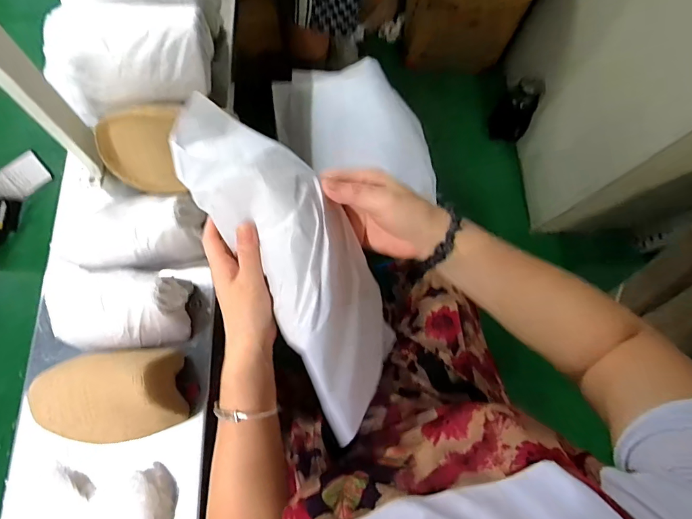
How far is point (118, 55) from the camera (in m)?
0.498
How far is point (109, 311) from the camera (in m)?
0.454
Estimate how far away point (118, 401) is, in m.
0.416
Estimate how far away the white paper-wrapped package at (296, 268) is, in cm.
37.2
